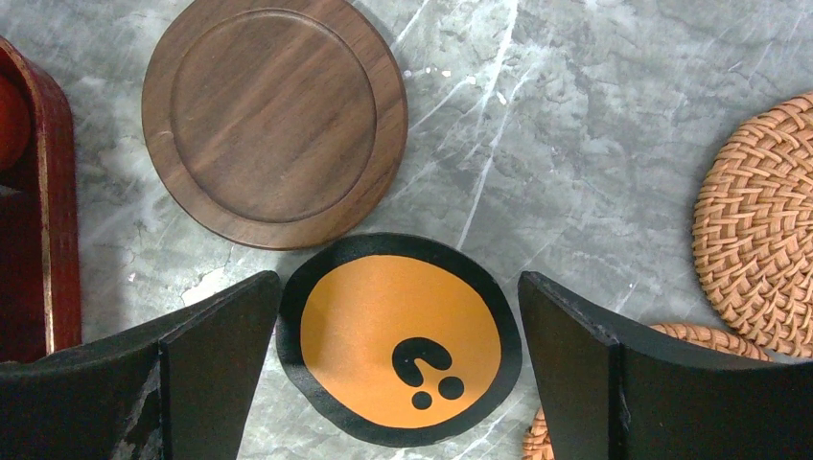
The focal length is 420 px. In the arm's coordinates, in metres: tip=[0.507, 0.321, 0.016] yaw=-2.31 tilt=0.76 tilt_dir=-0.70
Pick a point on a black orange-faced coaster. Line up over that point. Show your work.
Black orange-faced coaster: at (399, 347)
Spot straight below the gripper: (398, 278)
Error right in the picture ≈ -0.001 m
Error up in the picture ≈ -0.026 m
Picture right, in the arm's axes = (cos(yaw), sin(yaw)) = (cos(-2.31), sin(-2.31)) = (-0.674, -0.739)
Picture up, in the arm's axes = (-sin(yaw), cos(yaw)) = (0.739, -0.674)
Move = error right × picture right + error up × picture up = -0.001 × (-0.674, -0.739) + (-0.026) × (0.739, -0.674) = (-0.019, 0.018) m
Target = tip + move = (0.507, 0.321) + (-0.019, 0.018) = (0.488, 0.339) m
Length of the move = √((-0.019)² + 0.018²) = 0.026 m
Lined up before moving (within 0.02 m)? 0.026 ≥ 0.02, so no
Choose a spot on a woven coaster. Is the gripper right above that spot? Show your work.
Woven coaster: at (752, 246)
Spot straight below the gripper: (398, 278)
Error right in the picture ≈ 0.126 m
Error up in the picture ≈ 0.012 m
Picture right, in the arm's axes = (cos(yaw), sin(yaw)) = (cos(-2.31), sin(-2.31)) = (-0.674, -0.739)
Picture up, in the arm's axes = (-sin(yaw), cos(yaw)) = (0.739, -0.674)
Move = error right × picture right + error up × picture up = 0.126 × (-0.674, -0.739) + 0.012 × (0.739, -0.674) = (-0.076, -0.101) m
Target = tip + move = (0.507, 0.321) + (-0.076, -0.101) = (0.431, 0.220) m
Length of the move = √((-0.076)² + (-0.101)²) = 0.126 m
Lined up (within 0.02 m)? 0.126 ≥ 0.02, so no
